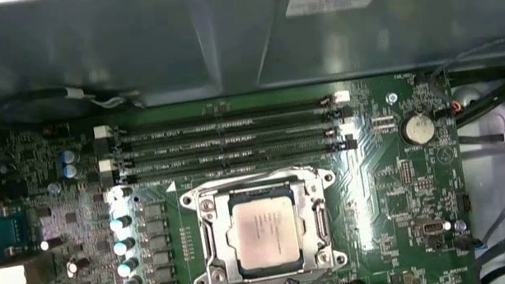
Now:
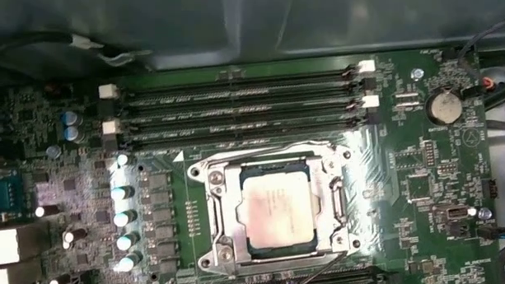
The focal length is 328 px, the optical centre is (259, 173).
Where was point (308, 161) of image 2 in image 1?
[292, 186]
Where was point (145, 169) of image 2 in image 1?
[140, 199]
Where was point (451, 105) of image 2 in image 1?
[424, 127]
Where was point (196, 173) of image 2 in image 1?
[188, 201]
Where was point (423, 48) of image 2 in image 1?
[396, 73]
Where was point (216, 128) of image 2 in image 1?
[204, 158]
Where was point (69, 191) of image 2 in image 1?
[71, 223]
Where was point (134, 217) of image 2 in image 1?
[132, 245]
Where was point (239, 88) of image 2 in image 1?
[224, 120]
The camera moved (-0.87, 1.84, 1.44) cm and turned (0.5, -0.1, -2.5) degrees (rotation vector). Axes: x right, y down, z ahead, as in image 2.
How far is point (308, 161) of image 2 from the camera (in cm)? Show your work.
In image 1: (292, 186)
Lens distortion: small
With the camera's turn undone = (292, 186) rotated by (-0.5, 0.1, 2.5) degrees = (292, 190)
Shift in y = 190 - 161 = 29 px
Pixels from centre = 190 - 173 = 17 px
Depth = (focal length * move down - pixels from centre * move ahead) / shift = (328 * 1.84 - 17 * 1.44) / 29 = (603.52 - 24.48) / 29 = 579.04 / 29 = 20.0 cm
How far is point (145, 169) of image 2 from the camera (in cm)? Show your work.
In image 1: (140, 199)
Lens distortion: small
With the camera's turn undone = (140, 199) rotated by (-0.5, 0.1, 2.5) degrees = (139, 197)
Shift in y = 197 - 169 = 28 px
Pixels from centre = 197 - 173 = 24 px
Depth = (focal length * move down - pixels from centre * move ahead) / shift = (328 * 1.84 - 24 * 1.44) / 28 = (603.52 - 34.56) / 28 = 568.96 / 28 = 20.3 cm
